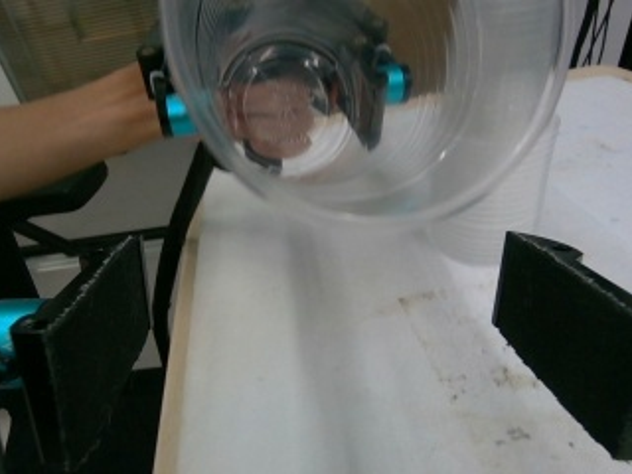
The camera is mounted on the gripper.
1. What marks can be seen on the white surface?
It has scattered brownish and grey stains or scuffs, mostly toward the right.
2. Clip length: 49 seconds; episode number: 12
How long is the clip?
49 seconds
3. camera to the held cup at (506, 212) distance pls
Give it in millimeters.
278 mm
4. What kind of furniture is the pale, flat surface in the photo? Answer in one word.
Table
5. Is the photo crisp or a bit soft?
The photo is a bit soft and blurry, including around the rim of the nearest object.
